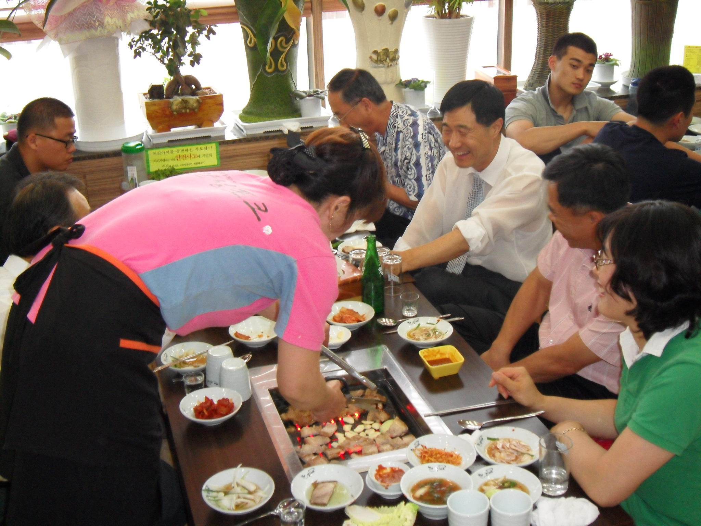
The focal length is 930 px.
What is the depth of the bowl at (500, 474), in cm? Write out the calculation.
Opposite edges: (471, 475), (542, 491)
Real size ≈ 14.6 cm
Size in pixels = √((542 − 471)² + (491 − 475)²) = 73 px
Depth = focal length × real size / size in pixels = 930 × 14.6 / 73 = 186.0 cm
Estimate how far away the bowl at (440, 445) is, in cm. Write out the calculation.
Opposite edges: (406, 449), (476, 454)
Real size ≈ 14.9 cm
Size in pixels = √((476 − 406)² + (454 − 449)²) = 70 px
Depth = focal length × real size / size in pixels = 930 × 14.9 / 70 = 198.0 cm
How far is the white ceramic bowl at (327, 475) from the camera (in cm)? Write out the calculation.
Opposite edges: (290, 487), (363, 487)
Real size ≈ 14.7 cm
Size in pixels = 363 − 290 = 73 px
Depth = focal length × real size / size in pixels = 930 × 14.7 / 73 = 187.3 cm
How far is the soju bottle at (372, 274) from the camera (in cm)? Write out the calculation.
Opposite edges: (375, 237), (375, 313)
Real size ≈ 21.6 cm
Size in pixels = 313 − 237 = 76 px
Depth = focal length × real size / size in pixels = 930 × 21.6 / 76 = 264.3 cm
